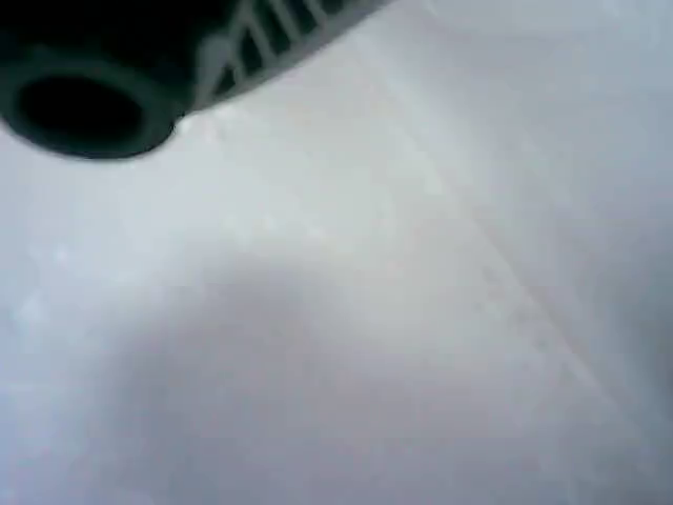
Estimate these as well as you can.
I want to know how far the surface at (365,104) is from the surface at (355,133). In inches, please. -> about 0.4in
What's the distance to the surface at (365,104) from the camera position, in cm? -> about 13.8cm
